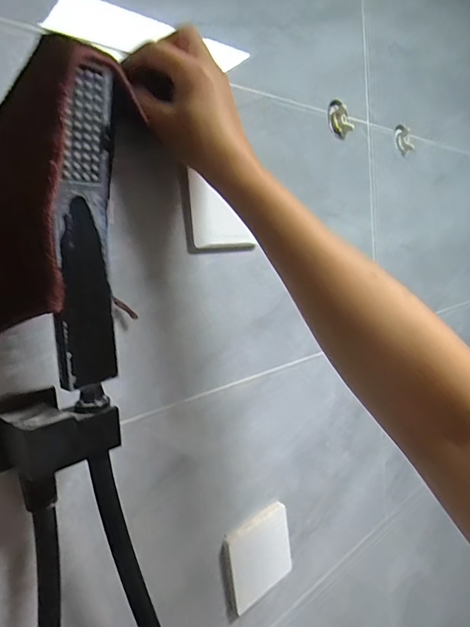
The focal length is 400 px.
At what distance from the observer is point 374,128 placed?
564mm

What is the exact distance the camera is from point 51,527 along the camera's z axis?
27.1 centimetres

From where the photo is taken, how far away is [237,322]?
0.414m

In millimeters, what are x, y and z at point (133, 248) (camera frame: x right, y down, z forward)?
(-87, -56, 339)

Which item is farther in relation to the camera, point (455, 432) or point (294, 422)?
point (294, 422)

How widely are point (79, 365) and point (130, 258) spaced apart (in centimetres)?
12.1

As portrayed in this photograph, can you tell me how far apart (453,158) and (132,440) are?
790 mm

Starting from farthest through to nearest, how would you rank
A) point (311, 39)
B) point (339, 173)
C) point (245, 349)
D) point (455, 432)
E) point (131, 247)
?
point (339, 173) → point (311, 39) → point (245, 349) → point (131, 247) → point (455, 432)

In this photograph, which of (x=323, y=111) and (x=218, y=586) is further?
(x=323, y=111)

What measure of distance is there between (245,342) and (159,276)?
0.121 meters

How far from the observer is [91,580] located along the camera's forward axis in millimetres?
317

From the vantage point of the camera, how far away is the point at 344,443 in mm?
545

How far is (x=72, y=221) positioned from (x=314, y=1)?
1.398 ft

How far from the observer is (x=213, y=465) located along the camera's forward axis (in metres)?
0.407

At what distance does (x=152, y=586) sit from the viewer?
35.0 centimetres

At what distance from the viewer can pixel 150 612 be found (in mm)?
305

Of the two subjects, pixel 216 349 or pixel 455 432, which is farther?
pixel 216 349

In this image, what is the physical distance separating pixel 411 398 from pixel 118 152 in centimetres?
28.3

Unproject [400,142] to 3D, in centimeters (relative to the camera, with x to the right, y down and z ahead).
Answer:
(25.5, -26.4, 61.0)

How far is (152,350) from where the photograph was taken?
1.174 feet

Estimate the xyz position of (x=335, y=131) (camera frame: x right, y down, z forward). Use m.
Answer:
(0.128, -0.231, 0.504)

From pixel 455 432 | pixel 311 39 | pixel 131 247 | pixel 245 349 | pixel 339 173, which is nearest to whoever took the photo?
pixel 455 432

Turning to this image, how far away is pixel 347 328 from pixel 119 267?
19.1cm
